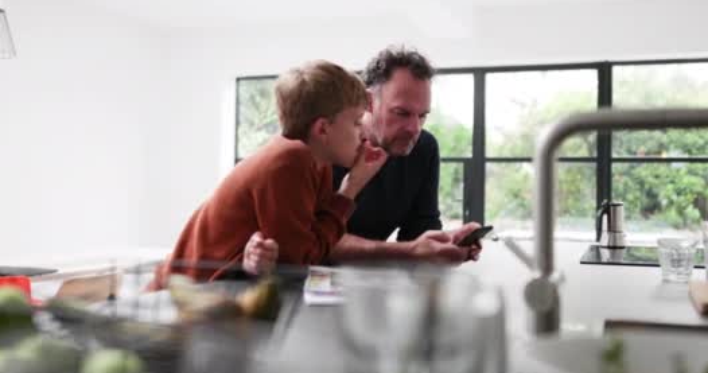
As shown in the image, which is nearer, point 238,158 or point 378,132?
point 378,132

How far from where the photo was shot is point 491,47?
5.14 m

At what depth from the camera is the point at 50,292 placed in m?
0.84

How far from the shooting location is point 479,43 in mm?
5165

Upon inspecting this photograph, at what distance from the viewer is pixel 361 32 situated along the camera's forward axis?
5.50 metres

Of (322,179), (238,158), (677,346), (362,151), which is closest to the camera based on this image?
(677,346)

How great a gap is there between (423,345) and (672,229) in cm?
495

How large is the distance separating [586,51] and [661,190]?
113cm

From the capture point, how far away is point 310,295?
3.69 ft

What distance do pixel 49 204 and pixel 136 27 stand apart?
1709 mm

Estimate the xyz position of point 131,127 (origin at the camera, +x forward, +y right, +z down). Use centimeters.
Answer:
(591, -188, -50)

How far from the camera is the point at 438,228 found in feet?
8.50

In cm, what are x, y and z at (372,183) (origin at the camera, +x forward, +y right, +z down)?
(249, 7, -1)

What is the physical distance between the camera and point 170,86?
6.20 metres

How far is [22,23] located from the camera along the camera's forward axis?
15.9 ft

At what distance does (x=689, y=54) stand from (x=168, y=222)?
4.37m

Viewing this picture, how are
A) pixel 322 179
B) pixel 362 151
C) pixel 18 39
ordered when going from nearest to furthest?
pixel 322 179 < pixel 362 151 < pixel 18 39

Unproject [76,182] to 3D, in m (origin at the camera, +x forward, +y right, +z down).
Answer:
(5.31, -2.11, -0.03)

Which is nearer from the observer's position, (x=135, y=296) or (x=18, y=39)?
(x=135, y=296)

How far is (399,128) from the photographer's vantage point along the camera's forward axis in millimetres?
2407

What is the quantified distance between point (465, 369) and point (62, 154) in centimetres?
518

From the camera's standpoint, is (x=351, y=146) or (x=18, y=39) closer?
(x=351, y=146)

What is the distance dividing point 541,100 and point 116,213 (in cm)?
352
